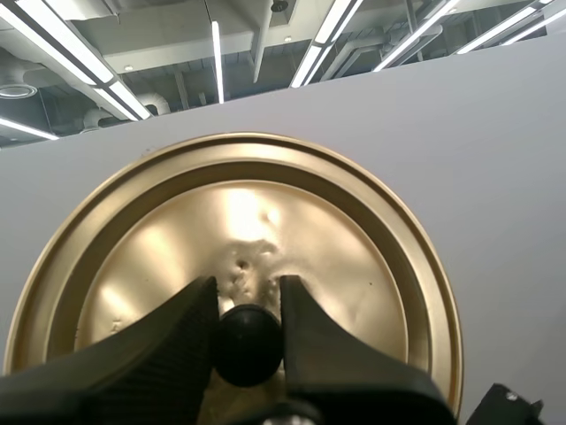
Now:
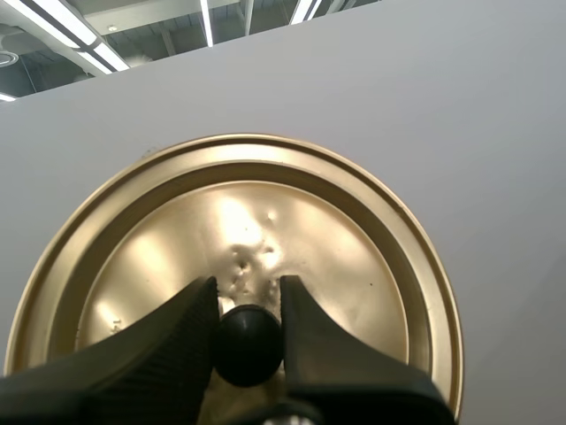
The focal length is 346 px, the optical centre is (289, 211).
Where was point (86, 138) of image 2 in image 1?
[97, 180]
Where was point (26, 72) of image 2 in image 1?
[42, 103]
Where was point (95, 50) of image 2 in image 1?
[111, 87]
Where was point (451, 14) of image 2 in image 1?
[448, 82]
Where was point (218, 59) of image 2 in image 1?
[229, 113]
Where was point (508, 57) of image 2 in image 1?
[502, 123]
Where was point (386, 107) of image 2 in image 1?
[385, 164]
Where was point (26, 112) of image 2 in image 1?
[44, 153]
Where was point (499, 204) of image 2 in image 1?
[495, 261]
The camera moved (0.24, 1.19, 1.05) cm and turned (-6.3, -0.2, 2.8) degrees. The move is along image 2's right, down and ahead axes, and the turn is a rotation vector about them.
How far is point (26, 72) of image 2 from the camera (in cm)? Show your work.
Match in image 1: (42, 103)
Lens distortion: small
With the camera's turn undone = (42, 103) rotated by (6.3, 0.2, -2.8) degrees = (28, 73)
Shift in x = 28 - 26 = 2 px, too small to triangulate
Estimated depth: about 292.6 cm
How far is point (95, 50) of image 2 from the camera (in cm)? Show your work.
Match in image 1: (111, 87)
Lens distortion: small
With the camera's turn undone = (111, 87) rotated by (6.3, 0.2, -2.8) degrees = (97, 52)
Shift in x = 97 - 95 = 2 px, too small to triangulate
Estimated depth: about 243.0 cm
